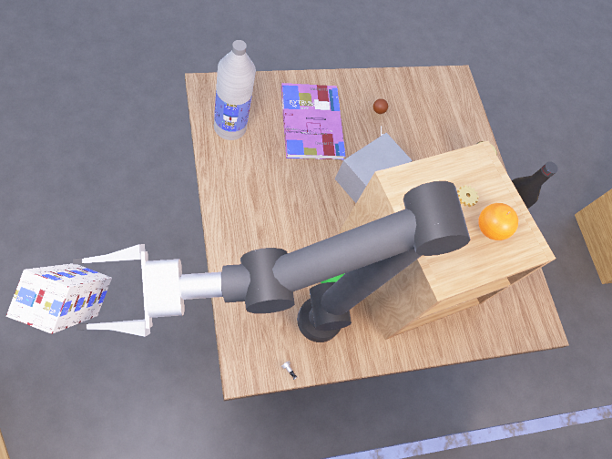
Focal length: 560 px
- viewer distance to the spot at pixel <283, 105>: 5ft
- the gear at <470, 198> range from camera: 4ft
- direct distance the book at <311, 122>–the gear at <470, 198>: 2ft
